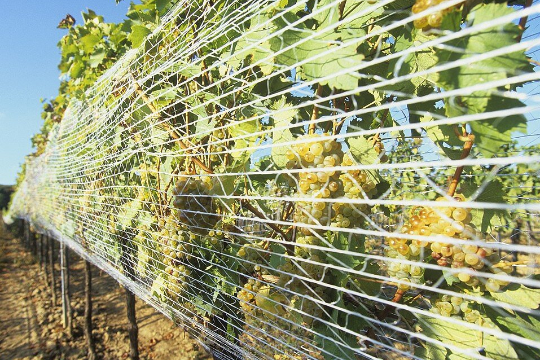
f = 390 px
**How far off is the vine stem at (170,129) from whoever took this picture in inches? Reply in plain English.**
Close to 30.6 inches.

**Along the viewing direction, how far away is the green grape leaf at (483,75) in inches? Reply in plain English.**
It's 14.5 inches away.

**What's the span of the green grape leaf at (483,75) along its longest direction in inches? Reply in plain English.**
Probably 5.6 inches.

